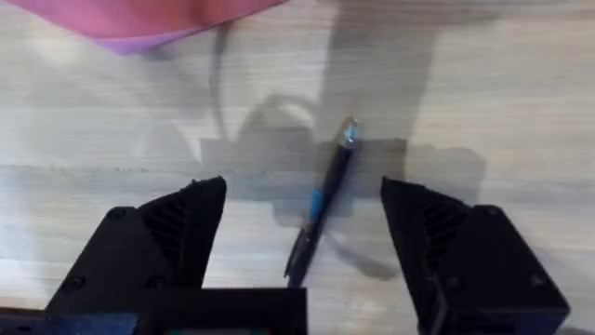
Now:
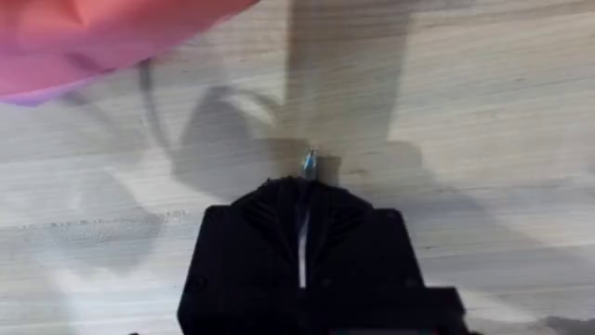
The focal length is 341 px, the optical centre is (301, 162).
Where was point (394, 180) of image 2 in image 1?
[430, 163]
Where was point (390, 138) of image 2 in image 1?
[427, 120]
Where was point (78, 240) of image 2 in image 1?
[134, 187]
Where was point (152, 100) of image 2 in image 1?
[221, 63]
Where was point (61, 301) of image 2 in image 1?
hidden
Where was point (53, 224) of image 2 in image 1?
[116, 169]
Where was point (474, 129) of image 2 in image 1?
[512, 120]
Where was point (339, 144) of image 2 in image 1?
[384, 121]
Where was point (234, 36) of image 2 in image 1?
[304, 12]
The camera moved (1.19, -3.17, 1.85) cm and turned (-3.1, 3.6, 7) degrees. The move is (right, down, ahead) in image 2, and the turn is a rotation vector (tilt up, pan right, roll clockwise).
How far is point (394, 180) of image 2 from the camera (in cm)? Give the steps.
In image 1: (430, 163)
Lens distortion: small
Corrected for the turn = (430, 163) rotated by (3.1, -3.6, -7) degrees = (404, 131)
Disparity in y = 131 - 180 = -49 px
Pixels from centre = 131 - 162 = -31 px
Depth = (focal length * move down - pixels from centre * move ahead) / disparity = (341 * (-3.17) - (-31) * 1.85) / (-49) = (-1080.97 - (-57.35)) / (-49) = -1023.62 / (-49) = 20.9 cm
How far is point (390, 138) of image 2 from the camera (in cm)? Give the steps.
In image 1: (427, 120)
Lens distortion: small
Corrected for the turn = (427, 120) rotated by (3.1, -3.6, -7) degrees = (397, 89)
Disparity in y = 89 - 138 = -49 px
Pixels from centre = 89 - 162 = -73 px
Depth = (focal length * move down - pixels from centre * move ahead) / disparity = (341 * (-3.17) - (-73) * 1.85) / (-49) = (-1080.97 - (-135.05)) / (-49) = -945.92 / (-49) = 19.3 cm
